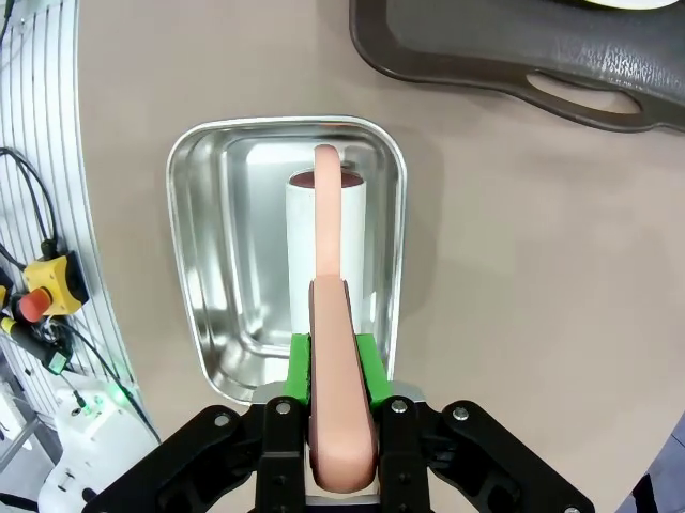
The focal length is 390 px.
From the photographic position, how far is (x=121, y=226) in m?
0.27

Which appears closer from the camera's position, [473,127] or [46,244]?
[473,127]

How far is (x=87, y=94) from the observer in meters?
0.23

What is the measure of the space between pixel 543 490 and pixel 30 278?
0.60 metres

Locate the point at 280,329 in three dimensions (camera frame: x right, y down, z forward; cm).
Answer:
(-4.8, 5.0, 28.9)

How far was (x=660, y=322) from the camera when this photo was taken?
0.830 ft

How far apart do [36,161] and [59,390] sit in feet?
1.42

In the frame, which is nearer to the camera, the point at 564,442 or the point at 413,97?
the point at 413,97

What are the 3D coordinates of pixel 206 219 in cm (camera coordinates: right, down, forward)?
(-8.9, -2.8, 23.9)

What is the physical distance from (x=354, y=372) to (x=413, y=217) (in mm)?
144

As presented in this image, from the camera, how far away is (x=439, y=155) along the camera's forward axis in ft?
0.75

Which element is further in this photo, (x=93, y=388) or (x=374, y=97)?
(x=93, y=388)

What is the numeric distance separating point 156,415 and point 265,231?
0.25 m

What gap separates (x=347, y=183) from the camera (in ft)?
0.67

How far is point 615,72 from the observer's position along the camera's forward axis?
0.619 ft

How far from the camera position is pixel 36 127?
15.47 inches

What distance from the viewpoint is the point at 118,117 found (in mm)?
239
